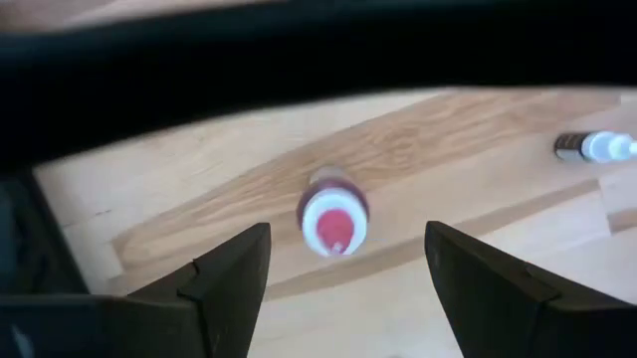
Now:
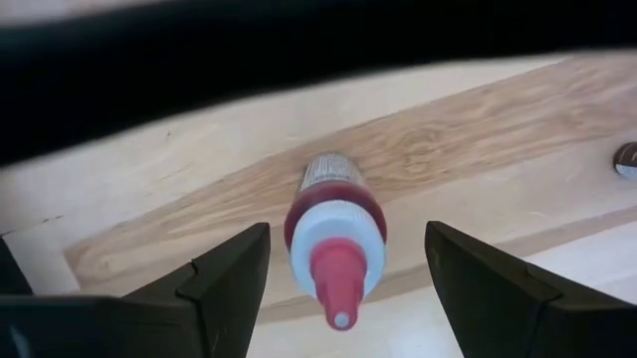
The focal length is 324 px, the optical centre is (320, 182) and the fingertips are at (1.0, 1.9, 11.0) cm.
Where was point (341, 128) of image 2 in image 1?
[339, 130]
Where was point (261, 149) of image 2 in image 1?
[275, 148]
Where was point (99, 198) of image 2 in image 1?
[142, 192]
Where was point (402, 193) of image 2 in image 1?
[389, 180]
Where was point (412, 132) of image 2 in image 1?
[394, 131]
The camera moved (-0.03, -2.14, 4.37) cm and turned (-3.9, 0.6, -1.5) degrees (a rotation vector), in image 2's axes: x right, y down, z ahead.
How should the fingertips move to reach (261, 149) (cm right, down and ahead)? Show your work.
In image 1: (275, 148)
Lens distortion: small
Corrected for the turn = (275, 148) rotated by (3.9, -0.6, 1.5) degrees = (272, 124)
Disparity in y = 124 - 149 = -25 px
Pixels from centre = 124 - 182 = -58 px
Depth = (focal length * move down - pixels from centre * move ahead) / disparity = (324 * (-2.14) - (-58) * 4.37) / (-25) = (-693.36 - (-253.46)) / (-25) = -439.9 / (-25) = 17.6 cm
Right of the camera = (x - centre x) * depth / focal length = (261 - 320) * 17.6 / 324 = -3.2 cm
Down from the camera = (y - centre y) * depth / focal length = (149 - 182) * 17.6 / 324 = -1.8 cm
From the fingertips = (right, down, depth) - fingertips = (-3.2, -1.8, 17.6) - (1.0, 1.9, 11.0) = (-4.2, -3.7, 6.6) cm
Between the fingers? no
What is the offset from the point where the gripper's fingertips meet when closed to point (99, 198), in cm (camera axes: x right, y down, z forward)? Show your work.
In image 1: (142, 192)
Lens distortion: small
Corrected for the turn = (142, 192) rotated by (3.9, -0.6, 1.5) degrees = (138, 165)
Disparity in x = 138 - 99 = 39 px
Pixels from centre = 138 - 320 = -182 px
Depth = (focal length * move right - pixels from centre * move ahead) / disparity = (324 * (-0.03) - (-182) * 4.37) / 39 = (-9.72 - (-795.34)) / 39 = 785.62 / 39 = 20.1 cm
Right of the camera ≈ -13.9 cm
Down from the camera ≈ 1.0 cm
From the fingertips = (right, down, depth) - fingertips = (-13.9, 1.0, 20.1) - (1.0, 1.9, 11.0) = (-14.9, -0.9, 9.1) cm
Between the fingers? no
